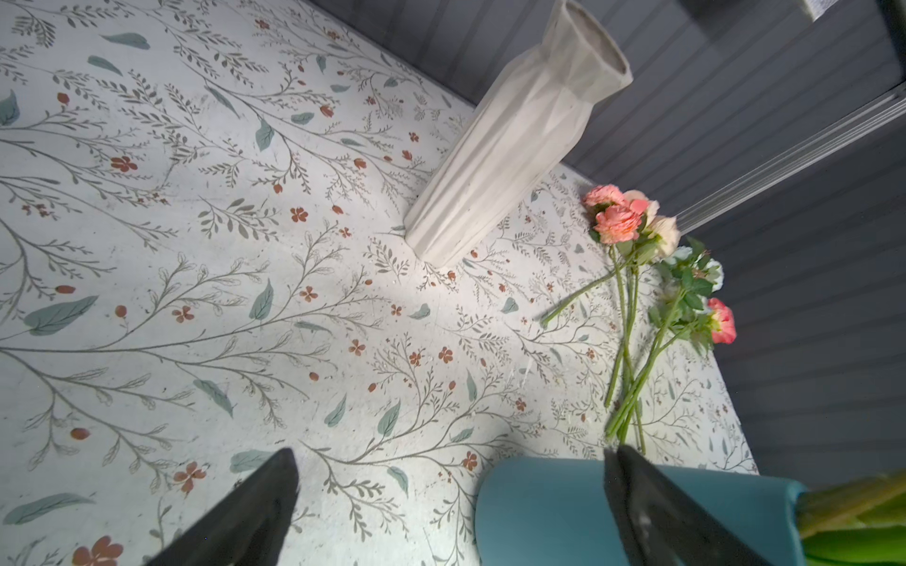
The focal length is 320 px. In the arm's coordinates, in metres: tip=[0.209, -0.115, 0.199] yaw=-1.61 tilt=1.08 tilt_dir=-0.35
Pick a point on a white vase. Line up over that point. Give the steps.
White vase: pixel (533, 112)
Spot straight below the gripper: (321, 478)
Gap right in the picture ≈ 0.065 m
Gap up in the picture ≈ 0.207 m
Picture right, in the arm's axes = (cos(yaw), sin(yaw)) = (cos(-1.61), sin(-1.61)) = (-0.039, -0.999)
Picture up, in the arm's axes = (-sin(yaw), cos(yaw)) = (0.999, -0.039)
Move = gap right × picture right + gap up × picture up = 0.065 × (-0.039, -0.999) + 0.207 × (0.999, -0.039) = (0.204, -0.073) m
Goal = tip + move = (0.209, -0.115) + (0.204, -0.073) = (0.413, -0.188) m
Distance to move = √(0.204² + (-0.073)²) = 0.217 m
Lined up already (within 0.02 m)? 0.217 ≥ 0.02, so no
